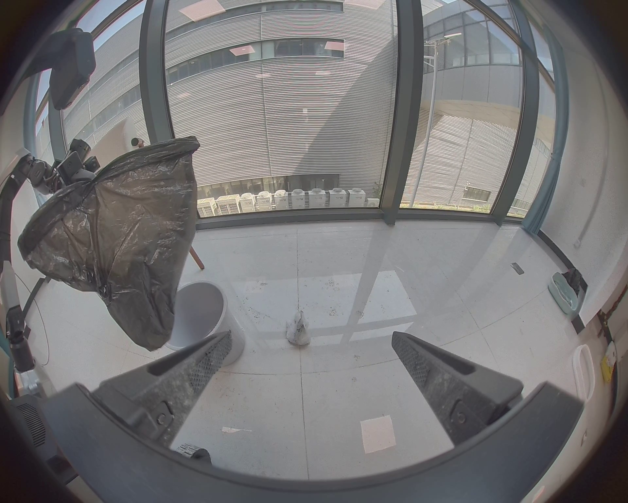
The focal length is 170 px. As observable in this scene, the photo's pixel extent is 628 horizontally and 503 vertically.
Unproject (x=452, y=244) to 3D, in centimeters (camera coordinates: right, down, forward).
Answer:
(97.4, -5.3, 97.5)

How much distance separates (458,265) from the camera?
32.62 inches

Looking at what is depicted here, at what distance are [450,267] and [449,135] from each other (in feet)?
3.142

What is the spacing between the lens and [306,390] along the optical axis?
0.441 meters

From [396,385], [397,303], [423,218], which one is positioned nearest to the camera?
[396,385]

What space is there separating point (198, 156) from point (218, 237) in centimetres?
57.2

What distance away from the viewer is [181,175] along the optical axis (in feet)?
0.859

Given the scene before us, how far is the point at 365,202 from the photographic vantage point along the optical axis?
3.996 ft

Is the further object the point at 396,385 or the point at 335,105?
the point at 335,105

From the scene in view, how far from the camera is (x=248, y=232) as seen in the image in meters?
1.110

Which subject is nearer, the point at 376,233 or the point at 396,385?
the point at 396,385

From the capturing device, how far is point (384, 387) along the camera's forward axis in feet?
1.412

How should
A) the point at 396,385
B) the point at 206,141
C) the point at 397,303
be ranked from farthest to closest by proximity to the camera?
the point at 206,141, the point at 397,303, the point at 396,385

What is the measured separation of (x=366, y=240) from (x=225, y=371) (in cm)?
96.7

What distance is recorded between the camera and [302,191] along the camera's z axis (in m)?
1.131

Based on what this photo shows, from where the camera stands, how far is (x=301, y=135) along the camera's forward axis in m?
0.895

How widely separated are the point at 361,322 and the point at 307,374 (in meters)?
0.281

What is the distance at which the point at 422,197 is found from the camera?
1.197 metres

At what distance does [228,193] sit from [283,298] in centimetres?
85.9

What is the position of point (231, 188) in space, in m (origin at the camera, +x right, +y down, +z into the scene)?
(-0.569, -0.441, 1.067)

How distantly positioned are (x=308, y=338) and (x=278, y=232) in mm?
724

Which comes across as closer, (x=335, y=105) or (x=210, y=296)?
(x=210, y=296)

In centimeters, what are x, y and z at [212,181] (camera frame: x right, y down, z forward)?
(-70.1, -48.4, 101.6)
